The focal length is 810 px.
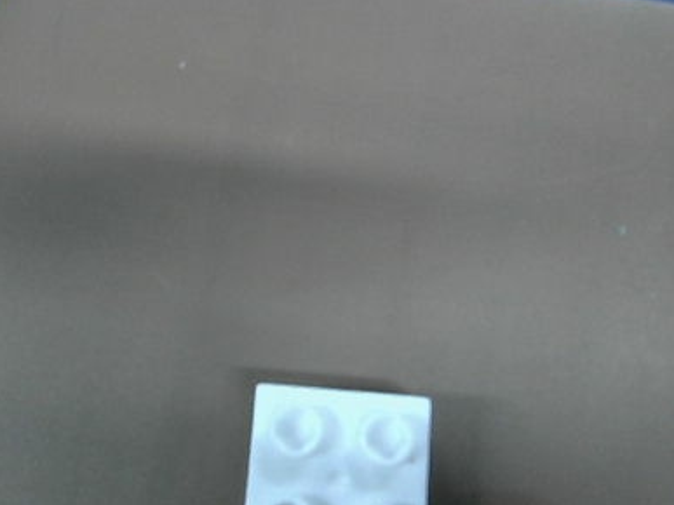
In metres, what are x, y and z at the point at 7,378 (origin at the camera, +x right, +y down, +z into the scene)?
(-0.070, 0.027, 0.168)

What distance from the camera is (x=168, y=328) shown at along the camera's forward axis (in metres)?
0.172

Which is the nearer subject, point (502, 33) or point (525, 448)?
point (525, 448)

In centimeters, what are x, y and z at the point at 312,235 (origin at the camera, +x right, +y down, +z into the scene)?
(-0.5, -0.4, 17.8)

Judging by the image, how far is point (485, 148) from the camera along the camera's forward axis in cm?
18.4

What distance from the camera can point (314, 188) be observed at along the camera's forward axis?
18.1 cm

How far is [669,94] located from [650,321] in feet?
0.174

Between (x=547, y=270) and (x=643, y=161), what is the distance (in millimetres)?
34

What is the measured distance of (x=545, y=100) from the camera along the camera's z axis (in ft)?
0.617

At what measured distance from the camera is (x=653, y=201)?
183 mm

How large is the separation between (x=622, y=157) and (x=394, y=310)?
62 millimetres

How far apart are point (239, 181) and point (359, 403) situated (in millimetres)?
60

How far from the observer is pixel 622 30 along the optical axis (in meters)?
0.193

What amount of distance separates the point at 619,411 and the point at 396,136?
0.248ft

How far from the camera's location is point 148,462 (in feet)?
0.540

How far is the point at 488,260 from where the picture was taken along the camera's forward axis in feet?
0.584

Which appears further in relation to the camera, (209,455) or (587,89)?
(587,89)

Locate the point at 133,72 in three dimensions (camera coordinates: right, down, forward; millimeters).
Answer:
(-48, -42, 186)

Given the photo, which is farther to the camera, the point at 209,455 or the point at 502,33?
the point at 502,33

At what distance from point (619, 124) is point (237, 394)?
104 millimetres

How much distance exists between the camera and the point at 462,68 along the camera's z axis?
0.189 m
